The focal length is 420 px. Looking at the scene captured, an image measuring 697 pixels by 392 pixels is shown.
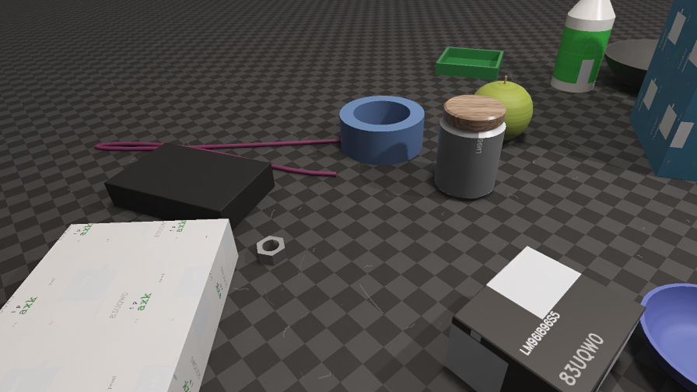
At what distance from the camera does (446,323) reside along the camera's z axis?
34.1 cm

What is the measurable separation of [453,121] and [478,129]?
2.6cm

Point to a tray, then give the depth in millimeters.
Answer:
(471,59), 854 millimeters

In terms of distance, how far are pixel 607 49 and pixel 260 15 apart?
0.927 meters

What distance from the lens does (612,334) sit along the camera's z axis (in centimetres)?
26.1

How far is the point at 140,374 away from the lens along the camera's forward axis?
26.2 centimetres

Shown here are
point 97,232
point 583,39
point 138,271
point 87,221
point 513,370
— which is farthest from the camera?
point 583,39

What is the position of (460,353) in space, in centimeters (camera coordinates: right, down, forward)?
(7.7, 10.8, 28.8)

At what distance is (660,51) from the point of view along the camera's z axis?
1.784 feet

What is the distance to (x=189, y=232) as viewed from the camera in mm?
372

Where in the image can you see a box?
(191, 185)

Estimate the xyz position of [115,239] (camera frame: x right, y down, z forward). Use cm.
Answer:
(-20.4, 3.8, 36.9)

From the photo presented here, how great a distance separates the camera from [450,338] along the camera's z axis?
0.290 metres

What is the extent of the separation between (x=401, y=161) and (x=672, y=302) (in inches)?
12.28

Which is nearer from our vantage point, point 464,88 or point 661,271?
point 661,271

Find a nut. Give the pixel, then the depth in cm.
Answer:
(269,246), 41.7 cm

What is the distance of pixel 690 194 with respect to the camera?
18.43 inches

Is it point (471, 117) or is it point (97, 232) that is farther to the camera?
point (471, 117)

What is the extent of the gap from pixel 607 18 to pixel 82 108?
2.855 ft

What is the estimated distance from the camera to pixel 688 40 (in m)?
0.468
